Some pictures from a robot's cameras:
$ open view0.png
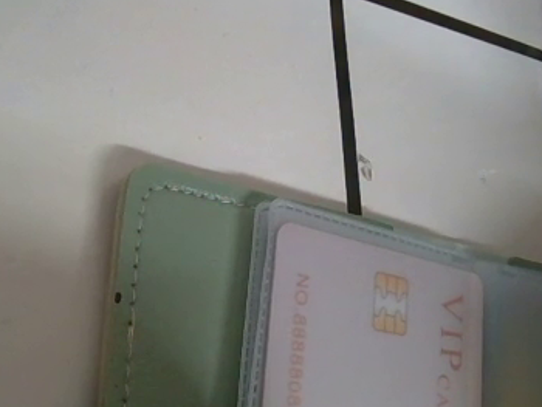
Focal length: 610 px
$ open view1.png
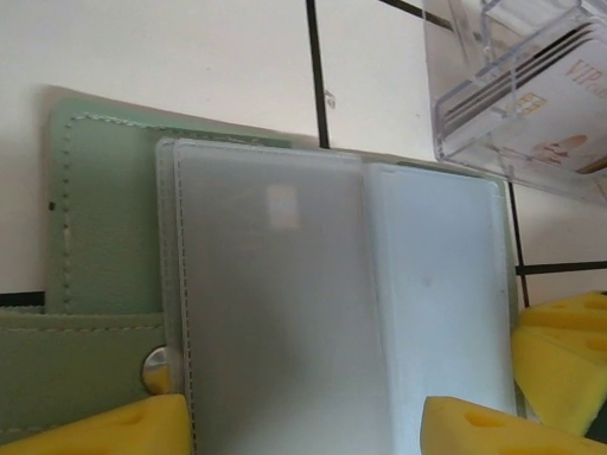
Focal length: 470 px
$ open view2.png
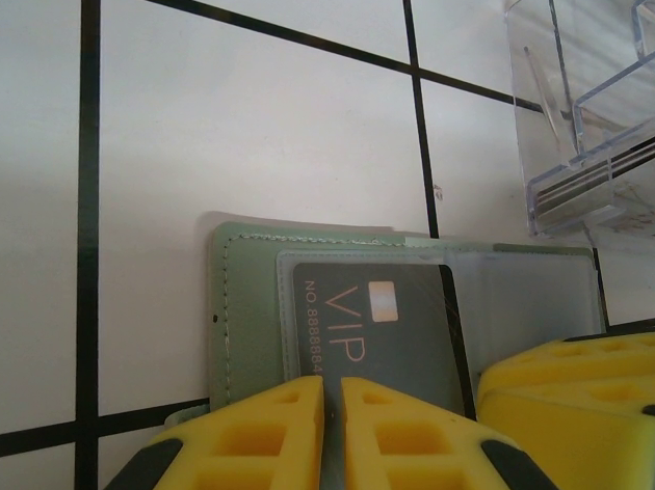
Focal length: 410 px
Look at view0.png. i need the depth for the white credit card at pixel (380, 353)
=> 112 millimetres.
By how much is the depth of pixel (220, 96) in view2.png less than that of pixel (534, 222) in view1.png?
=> 99 millimetres.
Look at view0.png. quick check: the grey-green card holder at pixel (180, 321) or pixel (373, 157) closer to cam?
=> The grey-green card holder at pixel (180, 321).
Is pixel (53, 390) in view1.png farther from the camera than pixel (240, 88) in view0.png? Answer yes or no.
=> No.
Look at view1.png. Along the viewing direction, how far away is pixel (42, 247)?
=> 92 millimetres.
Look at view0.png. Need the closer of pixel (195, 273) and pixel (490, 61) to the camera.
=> Pixel (195, 273).
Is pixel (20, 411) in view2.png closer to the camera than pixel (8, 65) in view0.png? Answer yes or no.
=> Yes.
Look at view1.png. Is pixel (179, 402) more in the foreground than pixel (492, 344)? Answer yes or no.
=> Yes.
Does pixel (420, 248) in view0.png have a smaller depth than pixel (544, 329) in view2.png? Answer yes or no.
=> Yes.
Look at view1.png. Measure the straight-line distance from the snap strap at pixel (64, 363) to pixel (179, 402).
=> 23 millimetres.
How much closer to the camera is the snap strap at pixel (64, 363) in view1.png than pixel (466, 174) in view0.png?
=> 69 millimetres.
